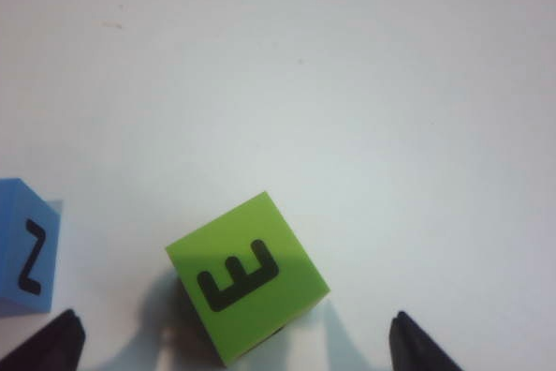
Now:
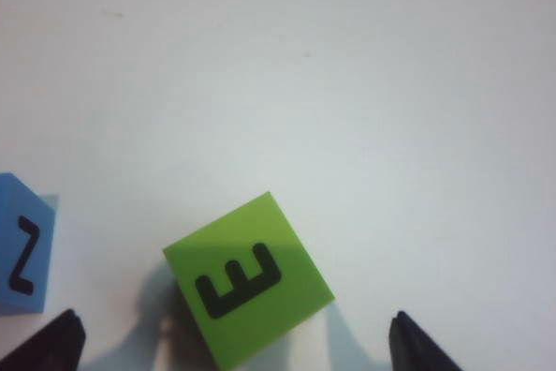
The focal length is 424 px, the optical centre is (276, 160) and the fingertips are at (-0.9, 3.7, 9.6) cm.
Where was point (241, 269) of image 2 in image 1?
[240, 265]
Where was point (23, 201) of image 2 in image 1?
[31, 206]
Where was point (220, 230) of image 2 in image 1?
[219, 229]
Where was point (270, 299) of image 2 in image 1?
[269, 292]
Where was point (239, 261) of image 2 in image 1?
[238, 257]
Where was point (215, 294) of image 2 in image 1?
[216, 288]
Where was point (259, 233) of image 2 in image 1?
[257, 231]
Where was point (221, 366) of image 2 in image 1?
[222, 355]
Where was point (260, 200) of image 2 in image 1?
[257, 199]
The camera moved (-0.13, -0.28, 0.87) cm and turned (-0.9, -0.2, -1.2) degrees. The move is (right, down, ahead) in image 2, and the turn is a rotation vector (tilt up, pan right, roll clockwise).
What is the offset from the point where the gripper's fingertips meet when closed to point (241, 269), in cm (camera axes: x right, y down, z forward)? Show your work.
In image 1: (240, 265)
Lens distortion: small
Corrected for the turn = (240, 265) rotated by (0.9, 0.2, 1.2) degrees = (240, 257)
Disparity in y = 257 - 269 = -12 px
Pixels from centre = 257 - 160 = 97 px
Depth = (focal length × move down - pixels from centre × move ahead) / disparity = (424 × (-0.28) - 97 × 0.87) / (-12) = (-118.72 - 84.39) / (-12) = -203.11 / (-12) = 16.9 cm
Right of the camera = (x - centre x) × depth / focal length = (241 - 276) × 16.9 / 424 = -1.4 cm
Down from the camera = (y - centre y) × depth / focal length = (269 - 160) × 16.9 / 424 = 4.3 cm
Offset = (right, down, depth) - fingertips = (-1.4, 4.3, 16.9) - (-0.9, 3.7, 9.6) = (-0.5, 0.6, 7.3) cm
Is that point where the fingertips would close? no
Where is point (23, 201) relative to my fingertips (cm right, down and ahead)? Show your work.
In image 1: (31, 206)
Lens distortion: small
Corrected for the turn = (31, 206) rotated by (0.9, 0.2, 1.2) degrees = (32, 194)
Disparity in x = 32 - 23 = 9 px, too small to triangulate
Estimated depth ≈ 18.6 cm
Right of the camera = (x - centre x) × depth / focal length = (23 - 276) × 18.6 / 424 = -11.1 cm
Down from the camera = (y - centre y) × depth / focal length = (201 - 160) × 18.6 / 424 = 1.8 cm
Offset = (right, down, depth) - fingertips = (-11.1, 1.8, 18.6) - (-0.9, 3.7, 9.6) = (-10.2, -1.9, 9.0) cm
Is that point where the fingertips would close? no
